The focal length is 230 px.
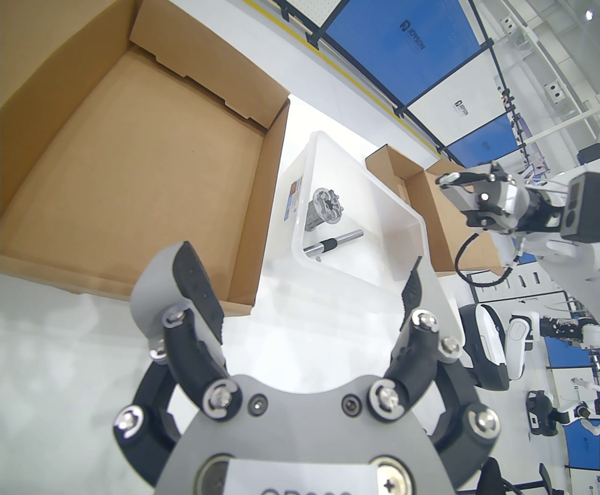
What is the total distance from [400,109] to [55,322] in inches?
135.51

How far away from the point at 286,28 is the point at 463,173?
7.327 ft

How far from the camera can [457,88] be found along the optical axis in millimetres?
2498

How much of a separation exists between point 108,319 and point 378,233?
48.5 cm

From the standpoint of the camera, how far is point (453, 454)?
5.6 centimetres

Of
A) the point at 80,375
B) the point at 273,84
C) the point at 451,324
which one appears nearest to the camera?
the point at 451,324

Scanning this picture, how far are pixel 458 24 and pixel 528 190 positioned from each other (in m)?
2.83

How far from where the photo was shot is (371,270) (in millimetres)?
466

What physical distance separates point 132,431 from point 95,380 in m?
0.18

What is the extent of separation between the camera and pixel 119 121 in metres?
0.25

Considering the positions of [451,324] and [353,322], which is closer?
[451,324]

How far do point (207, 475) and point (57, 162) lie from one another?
30.2 cm

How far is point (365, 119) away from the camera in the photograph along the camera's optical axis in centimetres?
203.7

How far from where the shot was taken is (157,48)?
0.901 feet

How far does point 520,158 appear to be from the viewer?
3464mm

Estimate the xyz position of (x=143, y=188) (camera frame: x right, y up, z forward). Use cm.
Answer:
(-17.2, 6.9, 24.8)

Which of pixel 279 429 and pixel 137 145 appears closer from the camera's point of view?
pixel 279 429

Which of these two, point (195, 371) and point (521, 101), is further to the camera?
point (521, 101)

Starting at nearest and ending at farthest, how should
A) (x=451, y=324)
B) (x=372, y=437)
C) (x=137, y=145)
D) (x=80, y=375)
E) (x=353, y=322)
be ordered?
(x=372, y=437) → (x=451, y=324) → (x=80, y=375) → (x=137, y=145) → (x=353, y=322)

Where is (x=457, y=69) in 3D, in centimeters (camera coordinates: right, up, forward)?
(177.5, 196.4, 225.9)

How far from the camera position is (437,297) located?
91 mm

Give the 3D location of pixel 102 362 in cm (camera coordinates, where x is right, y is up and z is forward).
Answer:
(-17.2, -10.1, 18.9)

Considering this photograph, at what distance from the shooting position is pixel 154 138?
27.2cm
